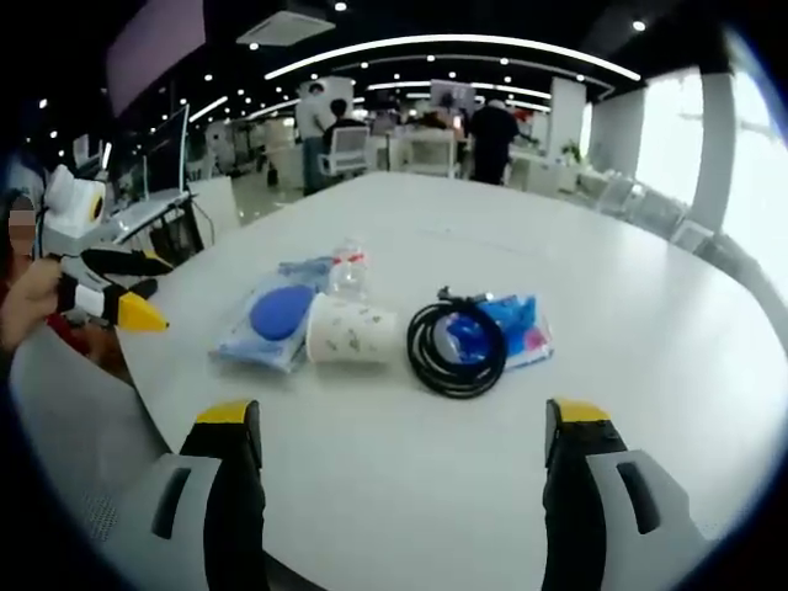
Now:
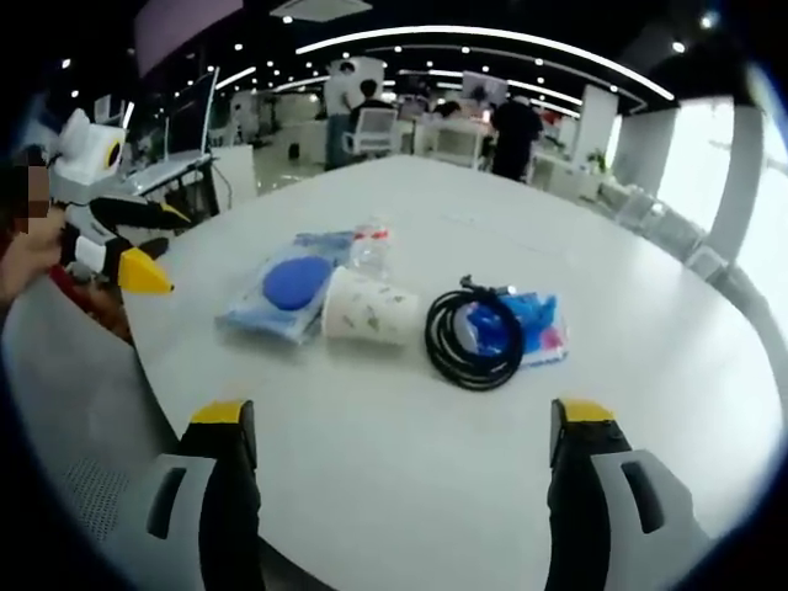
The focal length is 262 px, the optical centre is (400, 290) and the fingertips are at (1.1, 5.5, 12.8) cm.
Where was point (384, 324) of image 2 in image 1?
[365, 344]
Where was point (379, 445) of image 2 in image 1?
[372, 459]
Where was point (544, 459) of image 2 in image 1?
[539, 459]
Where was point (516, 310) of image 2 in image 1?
[495, 316]
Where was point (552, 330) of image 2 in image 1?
[535, 330]
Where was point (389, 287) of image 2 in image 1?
[368, 308]
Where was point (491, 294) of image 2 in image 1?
[469, 303]
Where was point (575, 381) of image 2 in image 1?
[563, 376]
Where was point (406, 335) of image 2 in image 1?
[388, 352]
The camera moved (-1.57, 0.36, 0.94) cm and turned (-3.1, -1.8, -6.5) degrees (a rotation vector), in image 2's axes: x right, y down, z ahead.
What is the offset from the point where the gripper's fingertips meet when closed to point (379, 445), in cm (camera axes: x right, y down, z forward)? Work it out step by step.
Same point in image 1: (372, 459)
Lens distortion: too large to triangulate
Estimated depth: about 17.8 cm
Right of the camera: about -1.6 cm
Down from the camera: about 12.1 cm
Offset = (right, down, depth) - fingertips = (-1.6, 12.1, 17.8) - (1.1, 5.5, 12.8) = (-2.7, 6.6, 5.0) cm
If I closed now, would that point be between the fingertips? no
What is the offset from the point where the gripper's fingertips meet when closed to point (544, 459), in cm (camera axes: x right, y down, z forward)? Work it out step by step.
Same point in image 1: (539, 459)
Lens distortion: too large to triangulate
Estimated depth: about 16.4 cm
Right of the camera: about 12.5 cm
Down from the camera: about 14.6 cm
Offset = (right, down, depth) - fingertips = (12.5, 14.6, 16.4) - (1.1, 5.5, 12.8) = (11.4, 9.1, 3.6) cm
If I closed now, would that point be between the fingertips? no
